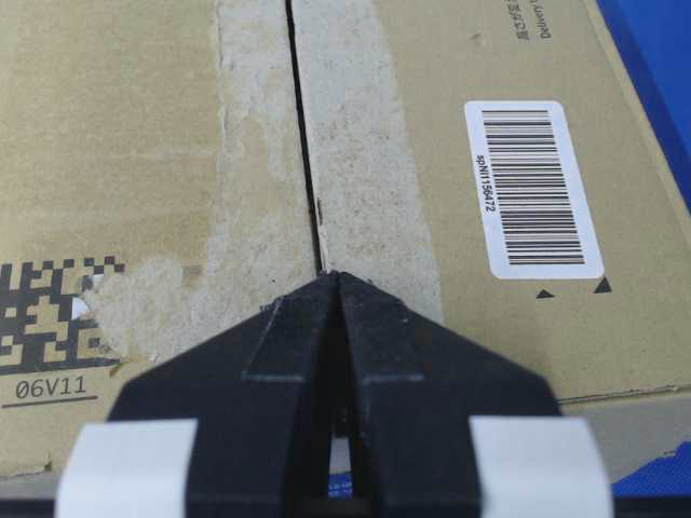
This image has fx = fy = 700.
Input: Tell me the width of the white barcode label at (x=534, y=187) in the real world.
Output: 3.0 centimeters.
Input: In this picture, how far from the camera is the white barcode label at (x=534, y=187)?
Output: 19.2 centimeters.
